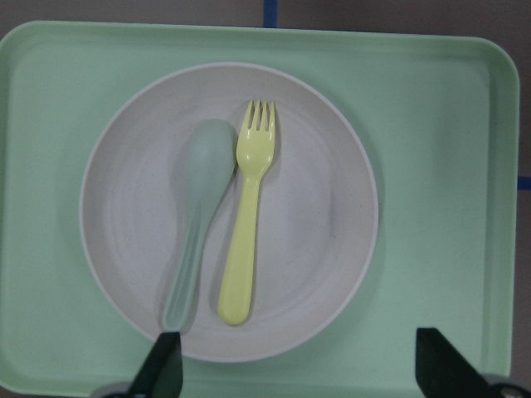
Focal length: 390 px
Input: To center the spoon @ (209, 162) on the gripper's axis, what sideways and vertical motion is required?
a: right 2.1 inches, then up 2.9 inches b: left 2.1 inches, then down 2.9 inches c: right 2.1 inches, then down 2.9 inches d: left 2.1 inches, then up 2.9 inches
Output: d: left 2.1 inches, then up 2.9 inches
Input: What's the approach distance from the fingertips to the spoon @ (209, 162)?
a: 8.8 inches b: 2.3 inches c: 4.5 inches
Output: c: 4.5 inches
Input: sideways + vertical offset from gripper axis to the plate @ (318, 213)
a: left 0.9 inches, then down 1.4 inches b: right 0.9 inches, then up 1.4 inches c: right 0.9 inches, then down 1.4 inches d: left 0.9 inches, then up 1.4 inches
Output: b: right 0.9 inches, then up 1.4 inches
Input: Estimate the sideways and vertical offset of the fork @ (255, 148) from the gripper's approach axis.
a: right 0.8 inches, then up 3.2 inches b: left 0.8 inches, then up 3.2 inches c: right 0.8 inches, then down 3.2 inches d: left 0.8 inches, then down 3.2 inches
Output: b: left 0.8 inches, then up 3.2 inches
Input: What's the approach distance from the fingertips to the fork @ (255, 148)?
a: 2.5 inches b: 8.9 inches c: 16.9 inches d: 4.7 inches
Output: d: 4.7 inches
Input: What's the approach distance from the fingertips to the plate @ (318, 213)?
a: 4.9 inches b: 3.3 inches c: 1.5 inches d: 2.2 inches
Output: a: 4.9 inches
